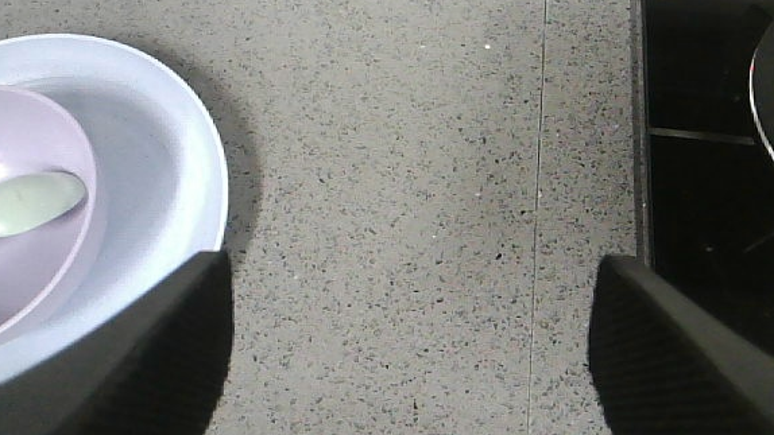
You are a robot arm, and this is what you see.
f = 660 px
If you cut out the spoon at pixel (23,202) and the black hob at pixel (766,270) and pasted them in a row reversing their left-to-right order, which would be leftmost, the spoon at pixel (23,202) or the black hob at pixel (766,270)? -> The black hob.
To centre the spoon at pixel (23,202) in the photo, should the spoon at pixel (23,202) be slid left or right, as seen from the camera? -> Right.
